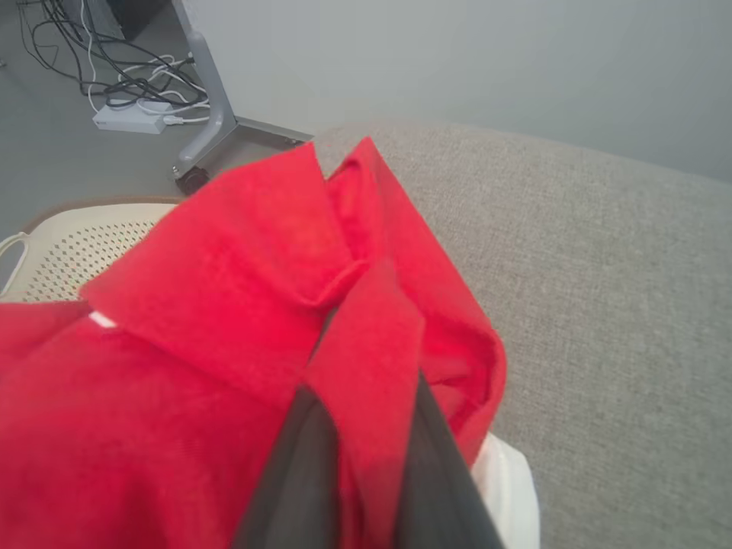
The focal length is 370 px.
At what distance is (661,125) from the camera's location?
471 millimetres

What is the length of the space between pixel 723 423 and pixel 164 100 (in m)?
1.302

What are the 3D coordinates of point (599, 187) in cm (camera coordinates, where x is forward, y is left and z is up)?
(24.5, -15.4, 5.8)

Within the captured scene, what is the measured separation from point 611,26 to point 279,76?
537mm

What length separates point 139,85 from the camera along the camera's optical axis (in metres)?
1.117

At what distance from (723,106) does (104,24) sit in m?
1.622

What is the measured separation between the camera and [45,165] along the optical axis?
39.49 inches

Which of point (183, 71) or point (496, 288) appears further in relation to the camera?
point (183, 71)

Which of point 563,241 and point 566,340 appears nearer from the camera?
point 566,340

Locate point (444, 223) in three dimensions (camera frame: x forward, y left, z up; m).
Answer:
(0.231, -0.048, 0.031)

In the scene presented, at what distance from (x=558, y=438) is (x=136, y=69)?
4.878ft

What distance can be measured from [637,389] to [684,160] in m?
0.491

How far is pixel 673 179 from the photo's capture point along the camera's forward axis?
9.80 inches

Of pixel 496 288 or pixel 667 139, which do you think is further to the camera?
pixel 667 139

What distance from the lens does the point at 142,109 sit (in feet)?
3.484

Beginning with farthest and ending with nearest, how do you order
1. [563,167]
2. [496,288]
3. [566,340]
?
[563,167], [496,288], [566,340]

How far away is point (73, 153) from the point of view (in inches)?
40.14

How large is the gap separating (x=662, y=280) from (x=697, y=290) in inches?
0.68

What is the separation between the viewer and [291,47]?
65.0 cm

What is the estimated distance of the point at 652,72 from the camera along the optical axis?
17.10 inches

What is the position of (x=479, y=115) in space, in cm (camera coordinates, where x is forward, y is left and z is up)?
(58.2, -17.5, 24.5)

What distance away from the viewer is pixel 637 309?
0.603 ft

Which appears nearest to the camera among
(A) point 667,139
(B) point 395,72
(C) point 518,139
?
(C) point 518,139
